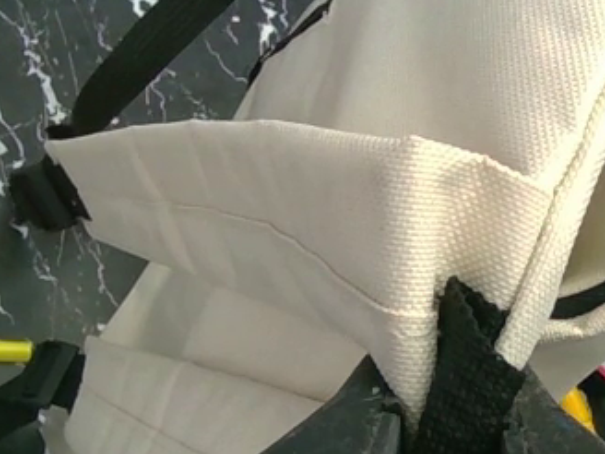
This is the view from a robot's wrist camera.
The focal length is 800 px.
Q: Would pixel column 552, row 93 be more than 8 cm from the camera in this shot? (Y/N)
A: Y.
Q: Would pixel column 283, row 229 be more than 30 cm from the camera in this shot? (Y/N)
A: N.
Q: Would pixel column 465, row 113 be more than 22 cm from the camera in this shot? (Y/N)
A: N.
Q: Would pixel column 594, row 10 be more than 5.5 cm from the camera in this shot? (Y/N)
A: Y.
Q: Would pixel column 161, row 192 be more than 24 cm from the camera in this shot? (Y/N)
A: N.
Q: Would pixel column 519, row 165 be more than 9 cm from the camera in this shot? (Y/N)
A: Y.
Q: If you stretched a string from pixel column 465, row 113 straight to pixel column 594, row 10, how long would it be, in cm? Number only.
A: 2.6
